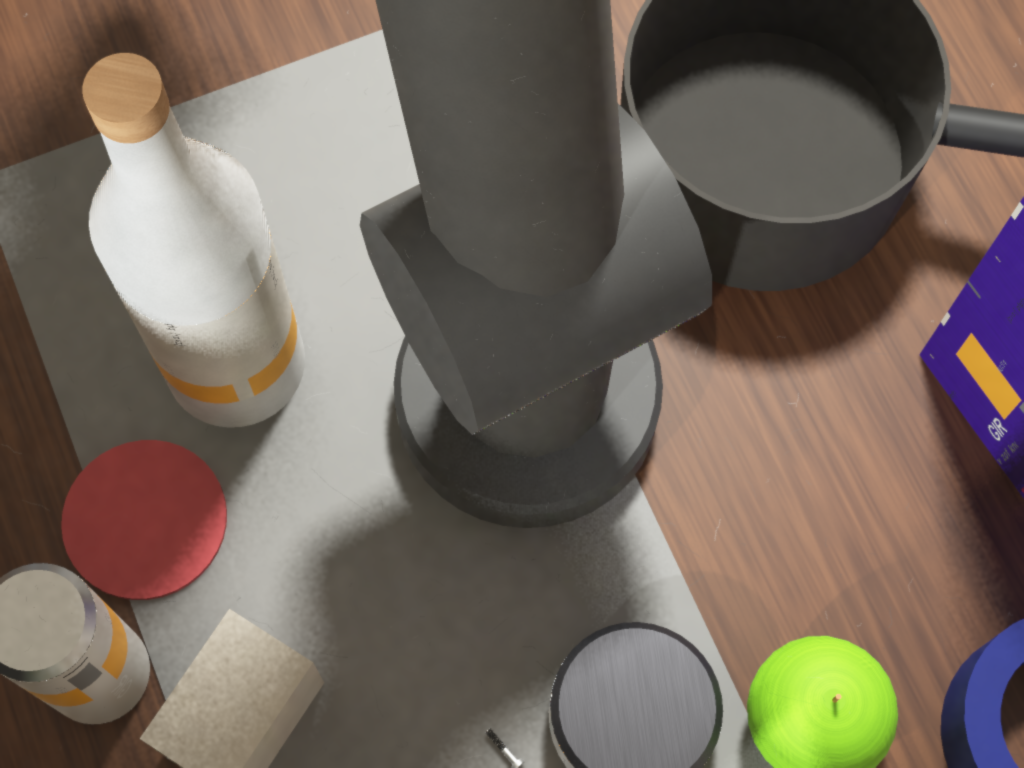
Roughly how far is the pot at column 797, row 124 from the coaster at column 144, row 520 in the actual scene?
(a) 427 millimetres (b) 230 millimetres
(a) 427 millimetres
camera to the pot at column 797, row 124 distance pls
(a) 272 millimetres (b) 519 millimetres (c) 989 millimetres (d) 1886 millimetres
(c) 989 millimetres
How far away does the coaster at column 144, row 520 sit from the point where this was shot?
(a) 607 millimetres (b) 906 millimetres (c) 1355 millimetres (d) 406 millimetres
(b) 906 millimetres
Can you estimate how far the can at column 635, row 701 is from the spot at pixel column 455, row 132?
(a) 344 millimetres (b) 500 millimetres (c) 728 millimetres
(a) 344 millimetres
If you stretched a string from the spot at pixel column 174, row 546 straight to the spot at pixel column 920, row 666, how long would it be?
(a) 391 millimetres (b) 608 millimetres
(a) 391 millimetres
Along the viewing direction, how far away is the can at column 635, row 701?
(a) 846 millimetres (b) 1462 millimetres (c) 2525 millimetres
(a) 846 millimetres
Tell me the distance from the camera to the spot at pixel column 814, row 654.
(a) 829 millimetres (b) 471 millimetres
(a) 829 millimetres
